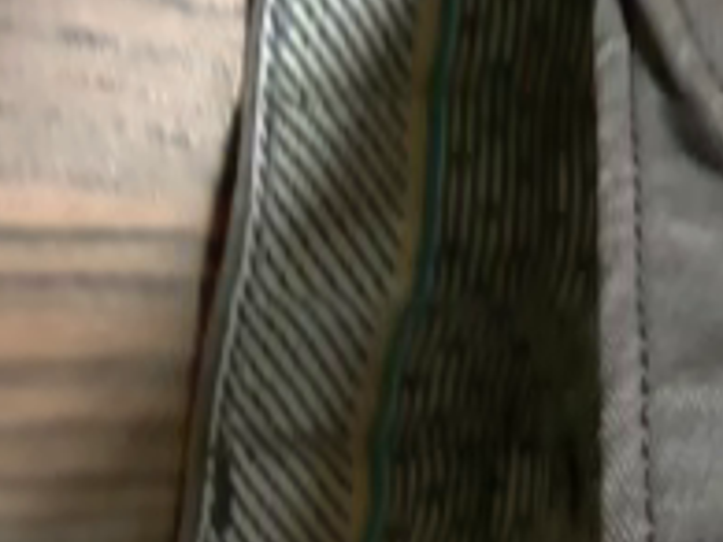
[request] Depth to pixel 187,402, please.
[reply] Its depth is about 0.148 meters.
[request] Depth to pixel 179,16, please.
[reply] Its depth is about 0.139 meters.
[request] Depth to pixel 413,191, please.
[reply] Its depth is about 0.147 meters.
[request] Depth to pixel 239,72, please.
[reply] Its depth is about 0.142 meters.
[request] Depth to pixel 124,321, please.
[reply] Its depth is about 0.144 meters.
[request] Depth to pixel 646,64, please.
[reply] Its depth is about 0.147 meters.
